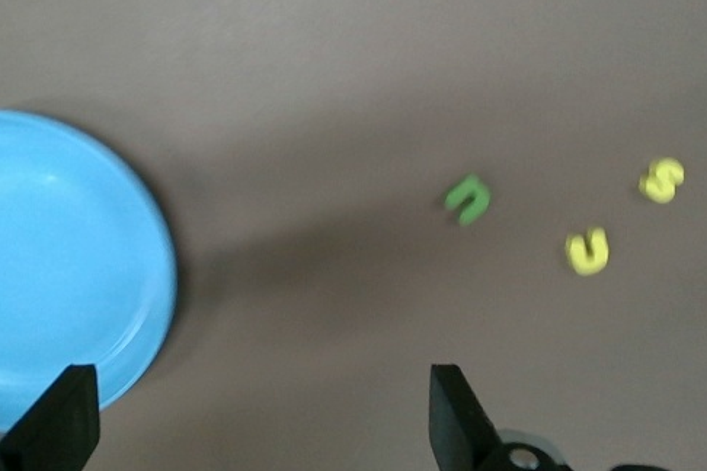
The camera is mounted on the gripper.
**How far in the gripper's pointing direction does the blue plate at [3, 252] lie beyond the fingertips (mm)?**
181 millimetres

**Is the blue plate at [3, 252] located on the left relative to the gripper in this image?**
Yes

